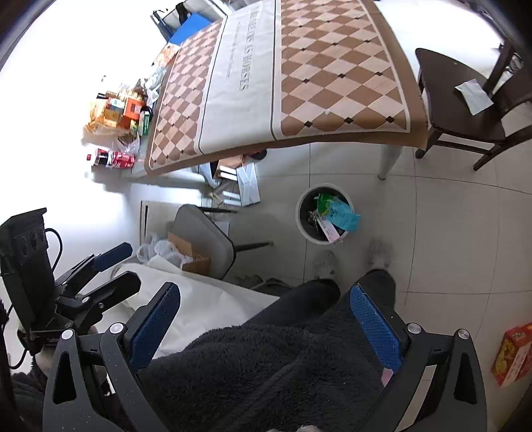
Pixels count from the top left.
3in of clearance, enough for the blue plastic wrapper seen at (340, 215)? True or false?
False
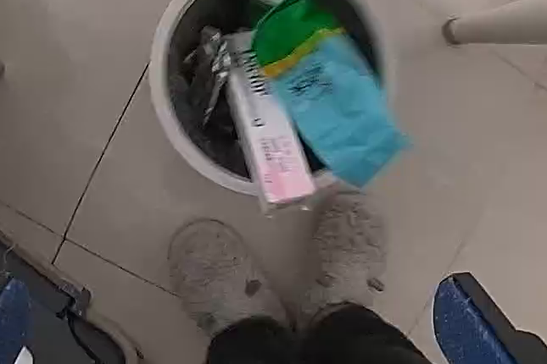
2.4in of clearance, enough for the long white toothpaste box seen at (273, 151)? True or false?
True
